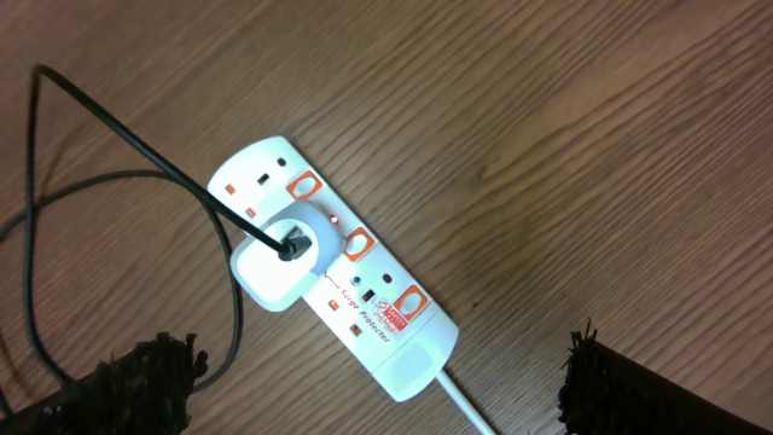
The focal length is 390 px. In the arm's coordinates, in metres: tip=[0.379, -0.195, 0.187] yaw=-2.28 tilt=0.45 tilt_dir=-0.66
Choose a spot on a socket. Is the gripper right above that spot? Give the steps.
Socket: at (361, 301)
Spot straight below the gripper: (390, 271)
Error right in the image: about -0.019 m
Error up in the image: about -0.021 m
Image right, in the arm's axes = (cos(yaw), sin(yaw)) = (cos(-2.28), sin(-2.28)) = (-0.651, -0.759)
Image up, in the arm's axes = (-sin(yaw), cos(yaw)) = (0.759, -0.651)
Move = error right * image right + error up * image up = -0.019 * (-0.651, -0.759) + (-0.021) * (0.759, -0.651) = (-0.004, 0.028) m
New position = tip + move = (0.379, -0.195) + (-0.004, 0.028) = (0.375, -0.167) m
Distance to move = sqrt((-0.004)^2 + 0.028^2) = 0.028 m
Lined up (within 0.02 m)? 0.028 >= 0.02, so no
